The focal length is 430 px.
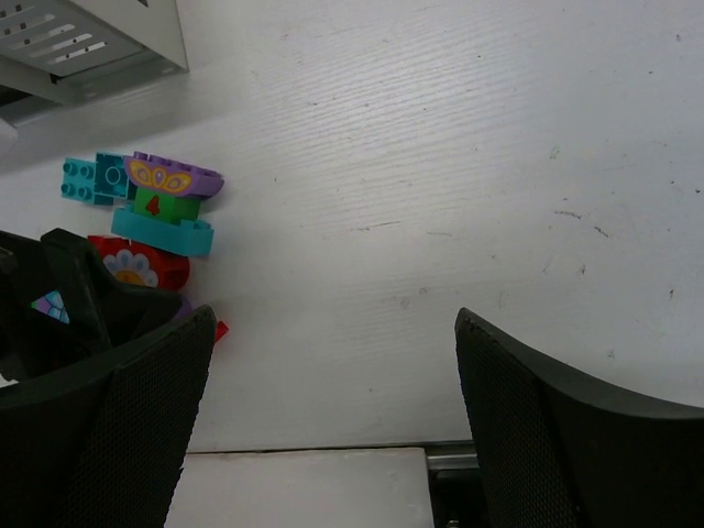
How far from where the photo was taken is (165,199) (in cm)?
30.0

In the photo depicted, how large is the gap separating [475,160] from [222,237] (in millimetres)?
190

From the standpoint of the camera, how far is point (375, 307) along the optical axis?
0.303m

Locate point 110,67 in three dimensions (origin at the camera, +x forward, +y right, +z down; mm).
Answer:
(322, -183, -153)

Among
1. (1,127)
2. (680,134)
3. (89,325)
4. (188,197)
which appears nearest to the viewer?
(89,325)

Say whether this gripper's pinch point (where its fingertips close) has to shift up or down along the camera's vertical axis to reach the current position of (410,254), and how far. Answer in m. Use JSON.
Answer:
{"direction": "up", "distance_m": 0.027}

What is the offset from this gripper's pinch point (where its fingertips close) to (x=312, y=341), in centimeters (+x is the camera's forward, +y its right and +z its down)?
(16.7, -2.3, 3.6)

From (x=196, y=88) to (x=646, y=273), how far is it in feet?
1.089

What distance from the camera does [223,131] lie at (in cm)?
31.8

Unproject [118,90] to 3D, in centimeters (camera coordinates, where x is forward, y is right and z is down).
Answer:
(33.6, -18.5, -14.2)

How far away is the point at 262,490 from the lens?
335 mm

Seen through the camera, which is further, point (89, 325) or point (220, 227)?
point (220, 227)

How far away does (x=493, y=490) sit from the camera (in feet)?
0.357

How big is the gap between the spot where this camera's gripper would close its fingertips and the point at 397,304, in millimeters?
155

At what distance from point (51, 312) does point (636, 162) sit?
1.108 ft

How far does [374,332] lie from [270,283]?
86mm

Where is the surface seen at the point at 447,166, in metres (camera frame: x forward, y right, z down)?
(0.282, 0.062, -0.068)

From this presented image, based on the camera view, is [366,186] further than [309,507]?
No

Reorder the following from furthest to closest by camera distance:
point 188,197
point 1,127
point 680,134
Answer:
point 1,127 > point 188,197 > point 680,134

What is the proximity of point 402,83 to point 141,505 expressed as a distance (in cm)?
27.0

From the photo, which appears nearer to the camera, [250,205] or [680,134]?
[680,134]

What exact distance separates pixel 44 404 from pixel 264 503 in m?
0.312

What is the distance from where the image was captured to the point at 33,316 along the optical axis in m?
0.214

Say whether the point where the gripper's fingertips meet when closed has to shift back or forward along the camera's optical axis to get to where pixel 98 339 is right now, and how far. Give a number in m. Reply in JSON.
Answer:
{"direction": "forward", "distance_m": 0.065}

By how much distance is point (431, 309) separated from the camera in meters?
0.294

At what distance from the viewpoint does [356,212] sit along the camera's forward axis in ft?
0.984

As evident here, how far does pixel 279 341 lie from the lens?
323 mm
